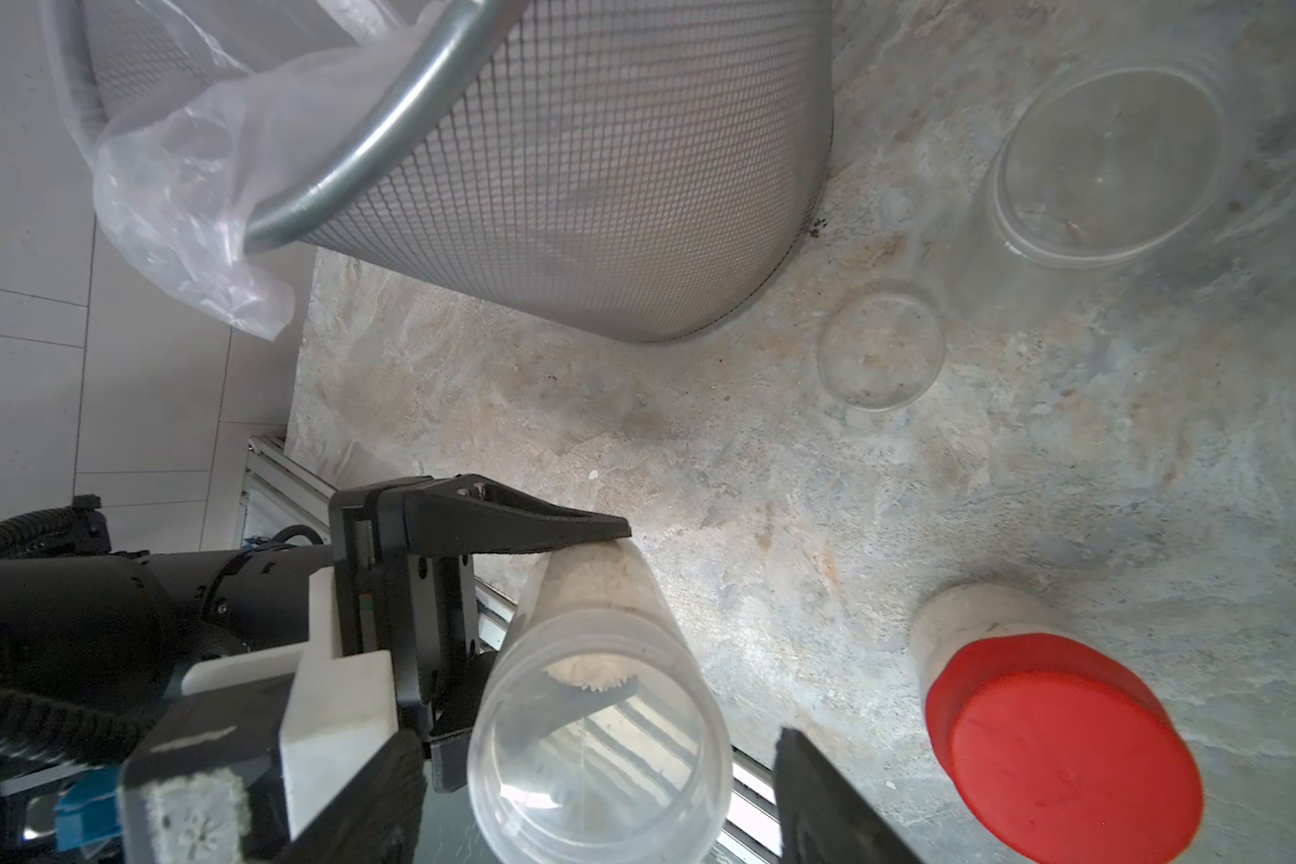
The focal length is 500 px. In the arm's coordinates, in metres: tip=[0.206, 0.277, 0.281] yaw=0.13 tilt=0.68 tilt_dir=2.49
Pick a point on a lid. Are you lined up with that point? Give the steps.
Lid: at (1061, 750)
Going straight down, the gripper lands at: (621, 725)
Error right in the picture: about 0.102 m
Error up in the picture: about -0.038 m
Picture right, in the arm's axes = (cos(yaw), sin(yaw)) = (cos(0.13), sin(0.13)) = (0.992, 0.130)
Picture up, in the arm's axes = (-sin(yaw), cos(yaw)) = (-0.130, 0.992)
Move = error right * picture right + error up * picture up = 0.102 * (0.992, 0.130) + (-0.038) * (-0.130, 0.992) = (0.106, -0.024) m
New position = tip + move = (0.206, 0.277) + (0.106, -0.024) = (0.312, 0.253) m
Distance to move = sqrt(0.106^2 + (-0.024)^2) = 0.109 m
Lined up (within 0.02 m)? 0.109 >= 0.02, so no
